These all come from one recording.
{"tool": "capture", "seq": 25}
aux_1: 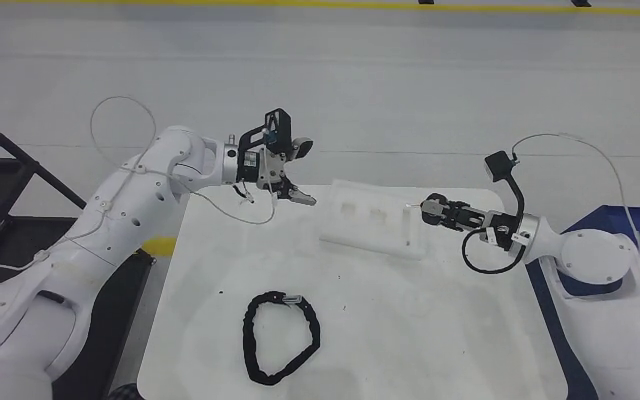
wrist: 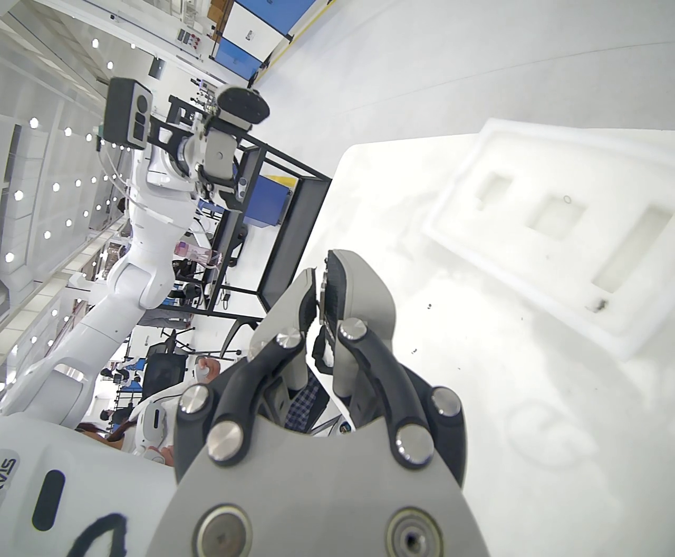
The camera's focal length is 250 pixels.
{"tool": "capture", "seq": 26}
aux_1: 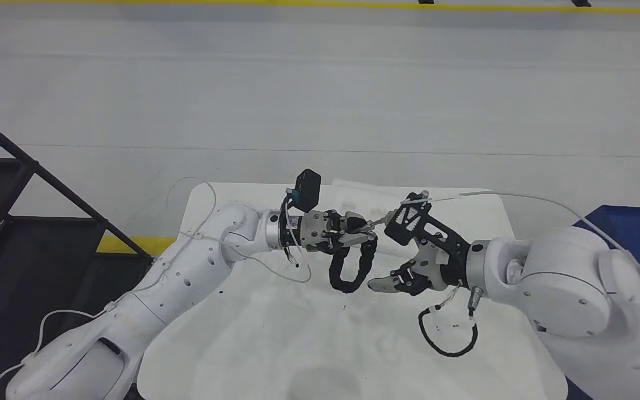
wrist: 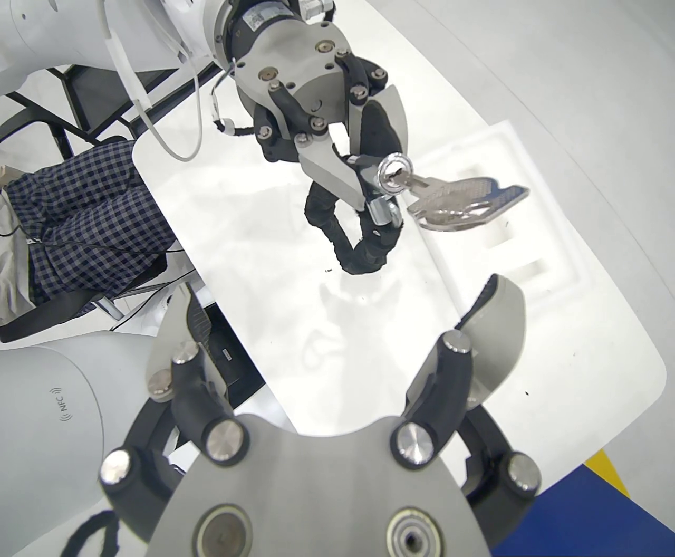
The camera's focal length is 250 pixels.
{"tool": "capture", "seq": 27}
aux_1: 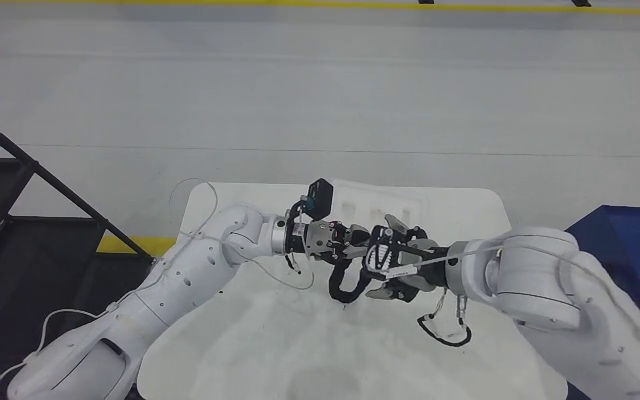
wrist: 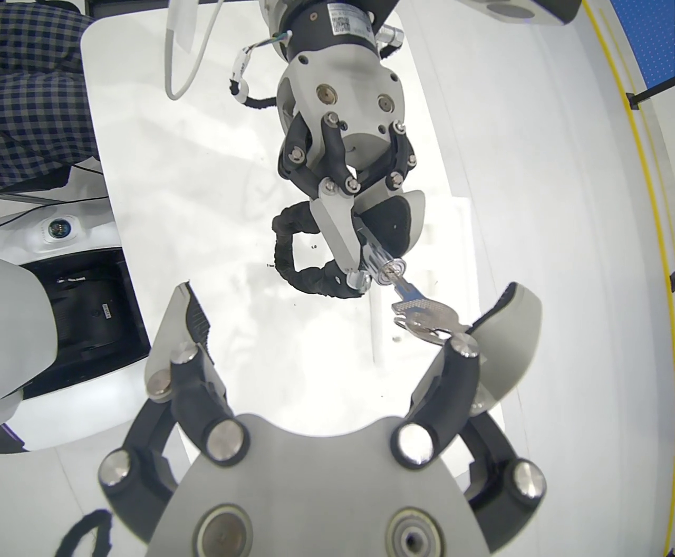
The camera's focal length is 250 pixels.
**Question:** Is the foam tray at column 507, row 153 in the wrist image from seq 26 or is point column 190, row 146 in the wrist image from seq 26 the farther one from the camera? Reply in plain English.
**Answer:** It's point column 190, row 146 in the wrist image from seq 26.

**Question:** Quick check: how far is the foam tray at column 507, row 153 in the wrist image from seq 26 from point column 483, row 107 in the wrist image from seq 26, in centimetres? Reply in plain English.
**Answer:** About 93 centimeters apart.

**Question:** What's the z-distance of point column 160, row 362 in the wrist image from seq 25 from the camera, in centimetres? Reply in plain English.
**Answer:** That's 240 centimeters.

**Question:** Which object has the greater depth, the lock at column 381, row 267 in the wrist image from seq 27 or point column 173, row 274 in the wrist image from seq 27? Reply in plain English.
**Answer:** It's point column 173, row 274 in the wrist image from seq 27.

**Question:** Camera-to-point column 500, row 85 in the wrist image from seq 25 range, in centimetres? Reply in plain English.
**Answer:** It's about 105 centimeters away.

